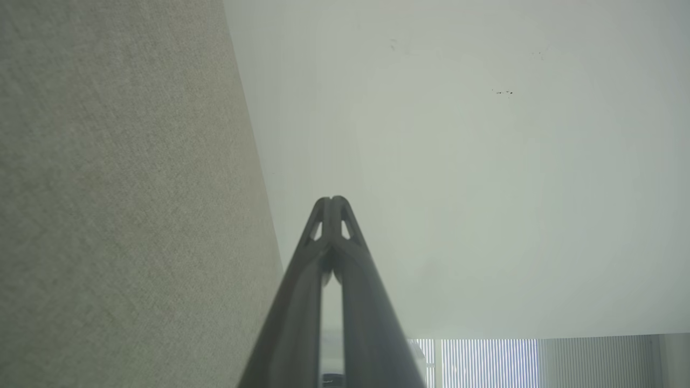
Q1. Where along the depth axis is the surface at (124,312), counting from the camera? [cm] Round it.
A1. Its depth is about 16 centimetres.

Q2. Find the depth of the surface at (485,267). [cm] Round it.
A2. Its depth is about 73 centimetres.

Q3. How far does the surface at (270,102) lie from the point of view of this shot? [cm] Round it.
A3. Looks like 59 centimetres.

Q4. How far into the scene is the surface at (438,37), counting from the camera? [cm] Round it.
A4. About 50 centimetres.

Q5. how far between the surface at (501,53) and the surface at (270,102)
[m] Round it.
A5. Roughly 0.49 metres in a straight line.

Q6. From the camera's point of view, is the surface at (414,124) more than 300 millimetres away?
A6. yes

